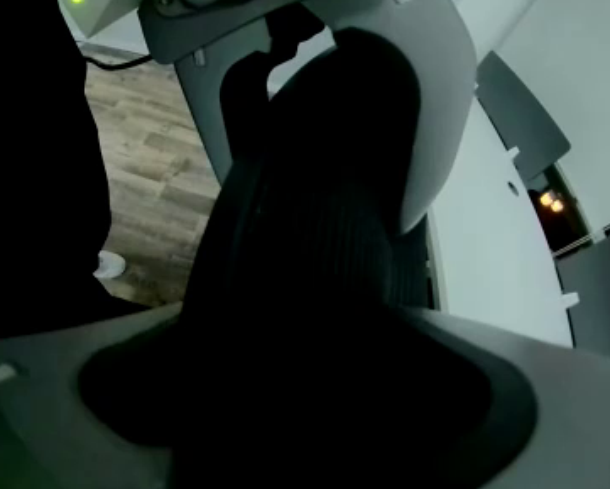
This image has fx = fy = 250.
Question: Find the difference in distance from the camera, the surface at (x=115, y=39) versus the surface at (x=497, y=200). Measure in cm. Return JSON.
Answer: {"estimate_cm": 53.8}

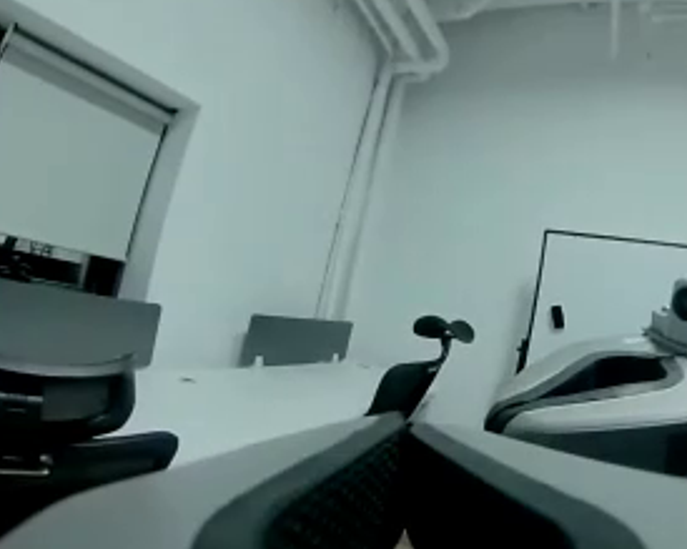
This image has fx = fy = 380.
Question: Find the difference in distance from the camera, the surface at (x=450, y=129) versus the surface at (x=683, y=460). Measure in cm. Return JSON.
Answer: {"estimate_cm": 227.0}

